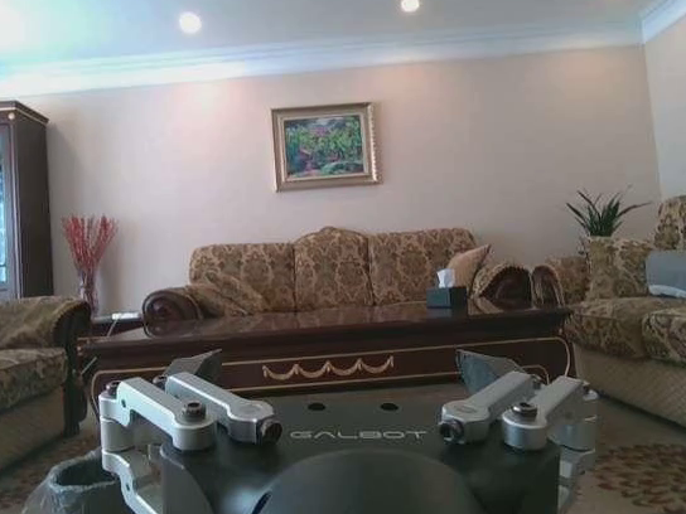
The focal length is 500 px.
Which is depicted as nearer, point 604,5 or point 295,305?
point 295,305

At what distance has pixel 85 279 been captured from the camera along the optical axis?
11.816ft

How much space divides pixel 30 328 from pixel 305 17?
2.731m

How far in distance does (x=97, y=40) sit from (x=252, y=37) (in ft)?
3.789

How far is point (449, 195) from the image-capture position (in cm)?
391.0

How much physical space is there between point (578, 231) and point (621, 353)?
199.3cm

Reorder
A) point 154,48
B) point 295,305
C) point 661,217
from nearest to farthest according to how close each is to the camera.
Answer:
1. point 661,217
2. point 295,305
3. point 154,48

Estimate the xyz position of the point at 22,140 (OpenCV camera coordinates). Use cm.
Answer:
(-236.3, -85.9, 346.9)

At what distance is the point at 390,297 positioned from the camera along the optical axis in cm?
341.5

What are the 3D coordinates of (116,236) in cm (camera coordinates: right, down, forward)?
(-179.4, -16.4, 380.7)

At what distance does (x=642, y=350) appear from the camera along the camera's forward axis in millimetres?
1984

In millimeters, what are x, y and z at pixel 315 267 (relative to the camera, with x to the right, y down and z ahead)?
(-200, 77, 3550)

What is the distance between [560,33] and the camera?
13.101 ft

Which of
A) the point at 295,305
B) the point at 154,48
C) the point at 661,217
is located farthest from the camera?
the point at 154,48

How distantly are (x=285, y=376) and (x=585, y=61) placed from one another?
370.4 cm

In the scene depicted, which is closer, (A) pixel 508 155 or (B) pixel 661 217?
(B) pixel 661 217

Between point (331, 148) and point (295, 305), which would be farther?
point (331, 148)

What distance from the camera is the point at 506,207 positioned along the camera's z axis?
12.856 feet

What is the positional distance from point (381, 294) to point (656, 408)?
1.824 metres

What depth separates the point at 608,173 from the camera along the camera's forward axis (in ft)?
12.987

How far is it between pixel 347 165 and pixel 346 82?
2.221 feet

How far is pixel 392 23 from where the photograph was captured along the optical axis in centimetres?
374.6

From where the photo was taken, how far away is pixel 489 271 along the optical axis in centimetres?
295.3
